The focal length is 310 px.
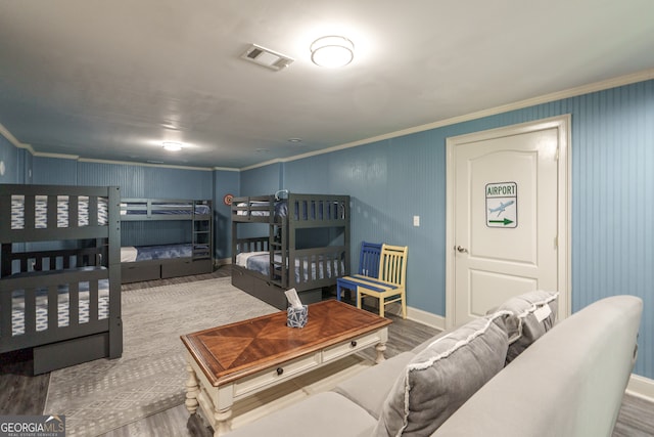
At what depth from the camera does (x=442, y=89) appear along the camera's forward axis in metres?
2.57

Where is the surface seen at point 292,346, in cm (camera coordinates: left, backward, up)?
(21, -190, -79)

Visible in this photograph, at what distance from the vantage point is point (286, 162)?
236 inches

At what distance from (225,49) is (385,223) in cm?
286

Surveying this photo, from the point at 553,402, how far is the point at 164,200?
6.25m

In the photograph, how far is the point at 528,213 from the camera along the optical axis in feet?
9.29

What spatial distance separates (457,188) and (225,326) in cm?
268

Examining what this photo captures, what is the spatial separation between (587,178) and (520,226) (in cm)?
63

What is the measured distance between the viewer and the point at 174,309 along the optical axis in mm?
4102

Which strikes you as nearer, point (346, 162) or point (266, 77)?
point (266, 77)

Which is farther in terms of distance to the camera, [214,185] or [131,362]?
[214,185]

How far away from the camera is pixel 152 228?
6.69 metres

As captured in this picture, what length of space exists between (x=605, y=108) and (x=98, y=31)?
3.53 m

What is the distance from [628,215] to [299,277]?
324 centimetres

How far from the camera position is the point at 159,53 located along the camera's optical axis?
2004 mm

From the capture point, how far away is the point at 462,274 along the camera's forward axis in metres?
3.34

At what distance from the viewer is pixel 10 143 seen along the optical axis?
4195mm

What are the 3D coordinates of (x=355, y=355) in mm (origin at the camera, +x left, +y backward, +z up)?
(-221, -2422, -1077)

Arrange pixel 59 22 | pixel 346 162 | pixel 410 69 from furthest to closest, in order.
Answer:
pixel 346 162 > pixel 410 69 > pixel 59 22

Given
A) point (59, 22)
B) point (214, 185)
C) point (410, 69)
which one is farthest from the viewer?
point (214, 185)

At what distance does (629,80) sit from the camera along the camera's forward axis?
226 cm

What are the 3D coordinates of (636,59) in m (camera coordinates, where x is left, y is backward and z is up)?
(-2.04, -2.03, 1.05)
